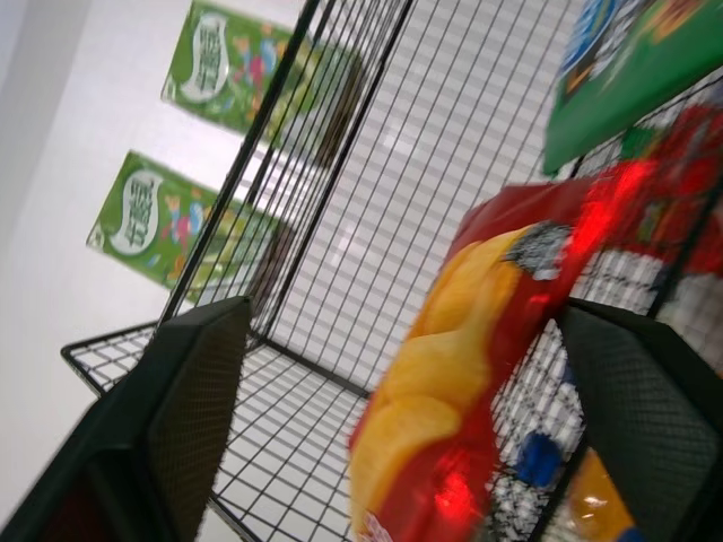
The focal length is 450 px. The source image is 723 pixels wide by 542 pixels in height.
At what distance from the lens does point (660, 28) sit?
15.1 cm

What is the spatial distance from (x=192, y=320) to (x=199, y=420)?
0.019 meters

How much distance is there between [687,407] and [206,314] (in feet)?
0.267

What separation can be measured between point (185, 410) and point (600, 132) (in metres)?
0.196

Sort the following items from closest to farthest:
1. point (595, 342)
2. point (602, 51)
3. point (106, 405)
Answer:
1. point (106, 405)
2. point (595, 342)
3. point (602, 51)

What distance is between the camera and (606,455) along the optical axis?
0.081 m

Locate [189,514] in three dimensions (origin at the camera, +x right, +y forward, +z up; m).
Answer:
(-0.027, 0.069, -0.038)

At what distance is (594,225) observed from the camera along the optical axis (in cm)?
9.7

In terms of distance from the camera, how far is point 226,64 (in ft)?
0.906

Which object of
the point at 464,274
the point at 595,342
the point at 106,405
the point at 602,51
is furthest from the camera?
the point at 602,51

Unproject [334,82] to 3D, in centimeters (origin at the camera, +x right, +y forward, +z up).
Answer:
(-1.7, 27.8, 11.8)

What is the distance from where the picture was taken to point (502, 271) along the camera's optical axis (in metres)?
0.111

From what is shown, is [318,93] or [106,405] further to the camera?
[318,93]

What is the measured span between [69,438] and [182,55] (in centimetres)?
28.3

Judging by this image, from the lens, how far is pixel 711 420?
59mm

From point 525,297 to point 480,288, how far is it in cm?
1.4

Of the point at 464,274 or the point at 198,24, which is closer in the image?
the point at 464,274

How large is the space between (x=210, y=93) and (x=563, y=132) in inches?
8.38

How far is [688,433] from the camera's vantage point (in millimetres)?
62

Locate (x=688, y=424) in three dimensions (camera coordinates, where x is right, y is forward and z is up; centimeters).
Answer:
(4.6, 6.2, -2.2)

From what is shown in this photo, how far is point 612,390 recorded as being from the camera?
8.0cm

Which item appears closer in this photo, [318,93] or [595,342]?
[595,342]

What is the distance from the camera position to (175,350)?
7.2cm
